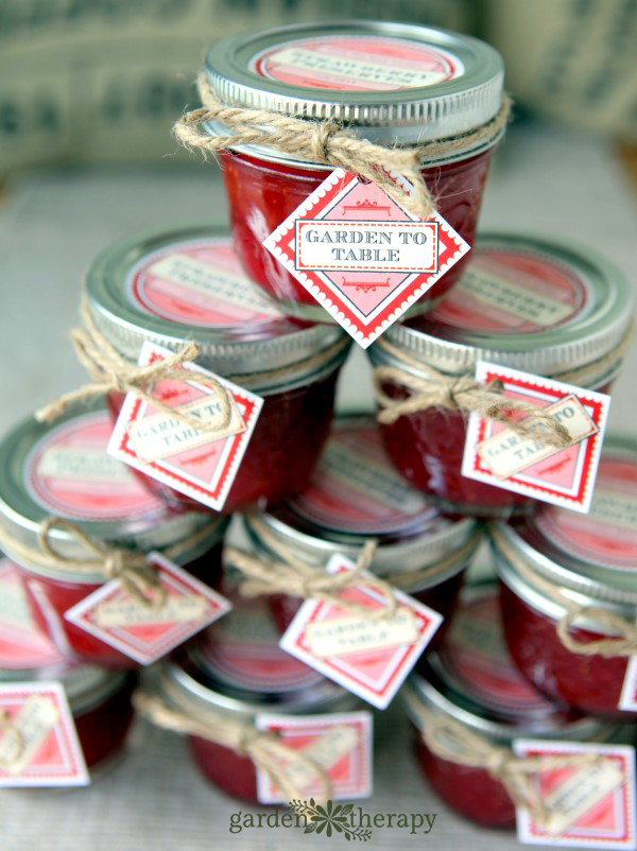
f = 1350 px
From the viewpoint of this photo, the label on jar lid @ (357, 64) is 34.5 cm away.
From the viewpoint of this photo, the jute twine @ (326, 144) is 30.6 cm away.
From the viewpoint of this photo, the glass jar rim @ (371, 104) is 30.9 cm away.
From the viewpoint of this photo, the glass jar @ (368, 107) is 31.0 cm away.
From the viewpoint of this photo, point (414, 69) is 34.1 cm away.
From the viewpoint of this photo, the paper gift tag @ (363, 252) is 32.2 cm away.
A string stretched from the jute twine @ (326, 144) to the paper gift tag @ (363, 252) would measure 2.9 cm.
